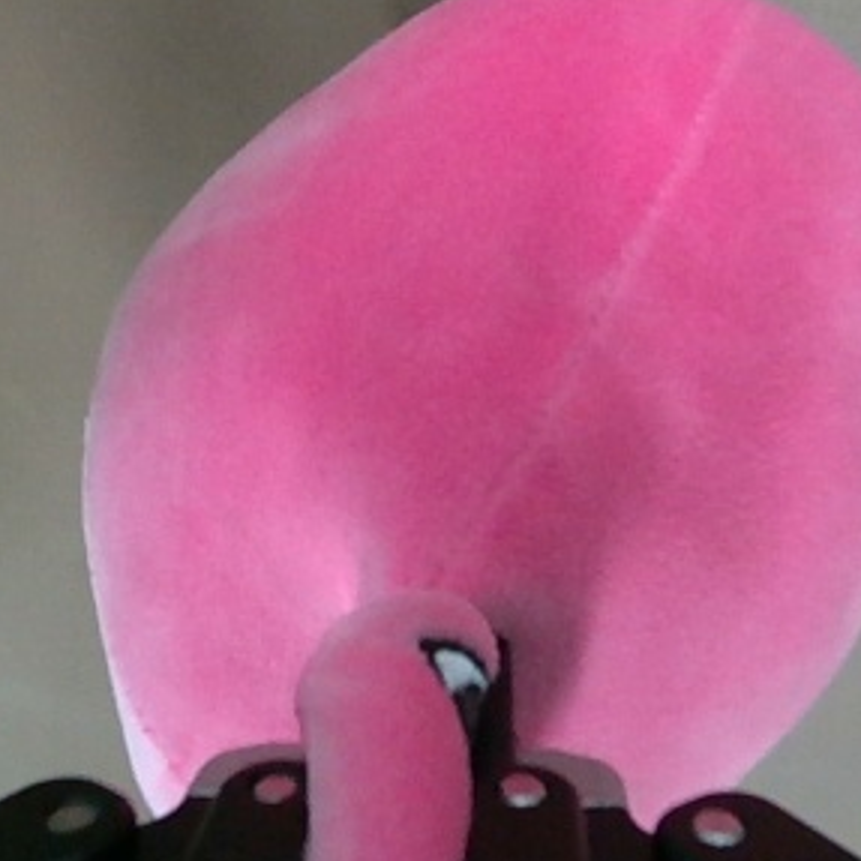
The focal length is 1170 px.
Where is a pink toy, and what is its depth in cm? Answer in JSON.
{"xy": [541, 346], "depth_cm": 19.6}
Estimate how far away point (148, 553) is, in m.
0.19
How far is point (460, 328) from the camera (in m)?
0.20
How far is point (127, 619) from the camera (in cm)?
19.3
